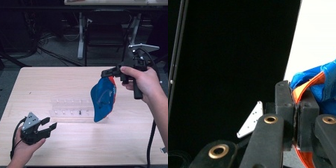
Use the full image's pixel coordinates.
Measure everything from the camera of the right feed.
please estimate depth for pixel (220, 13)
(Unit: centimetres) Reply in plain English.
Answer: Estimated at 113.2 centimeters.
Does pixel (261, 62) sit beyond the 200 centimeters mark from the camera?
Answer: No.
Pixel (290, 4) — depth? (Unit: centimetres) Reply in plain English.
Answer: Maybe 119.3 centimeters.
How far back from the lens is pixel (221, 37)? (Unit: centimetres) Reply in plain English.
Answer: Its depth is about 117.2 centimeters.
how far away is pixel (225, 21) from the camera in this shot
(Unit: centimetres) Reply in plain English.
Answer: It's roughly 115.0 centimeters from the lens.
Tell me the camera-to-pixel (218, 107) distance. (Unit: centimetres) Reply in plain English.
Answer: I'd say 132.5 centimeters.
